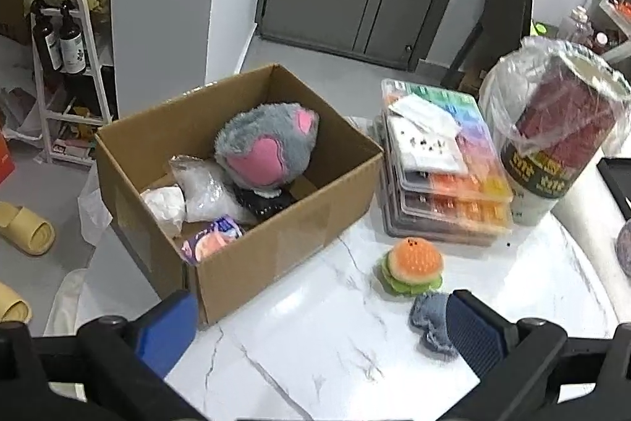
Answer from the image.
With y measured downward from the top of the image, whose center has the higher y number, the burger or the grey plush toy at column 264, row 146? The burger.
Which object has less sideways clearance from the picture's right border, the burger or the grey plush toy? The burger.
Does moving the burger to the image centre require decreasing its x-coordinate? Yes.
